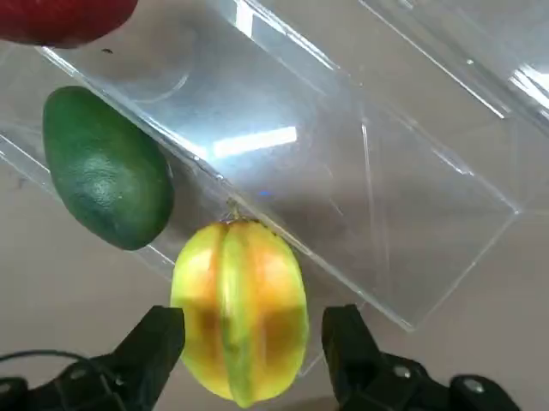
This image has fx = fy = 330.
I need the width of the green fruit. Use m. Return JSON.
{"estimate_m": 0.055}
Actual length of the green fruit, please. Use m. Return JSON.
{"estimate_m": 0.081}
How far does the camera sit from the green fruit (m)? Return JSON.
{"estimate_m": 0.162}
